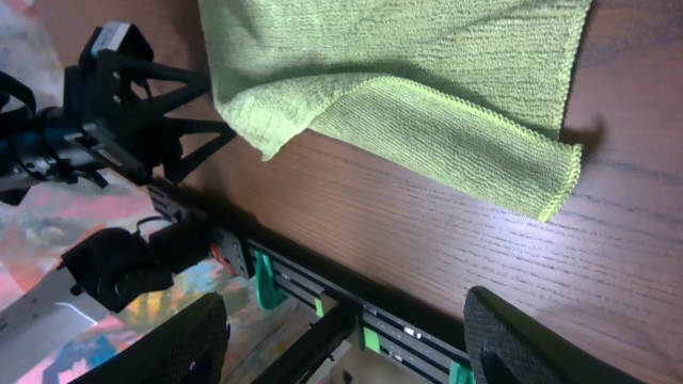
How far must you still advance to be level with the lime-green cloth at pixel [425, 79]?
5.4 in
Wrist camera view: which way, up or down, to aim the gripper at the lime-green cloth?
Up
Is the lime-green cloth leftward or rightward of the gripper?
Right
